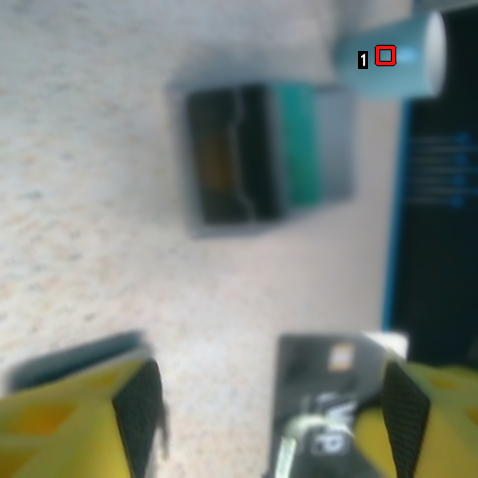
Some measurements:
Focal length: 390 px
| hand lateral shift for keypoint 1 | Right by 4.5 inches. |
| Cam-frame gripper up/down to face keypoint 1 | Up. |
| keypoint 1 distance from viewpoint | 15.3 inches. |
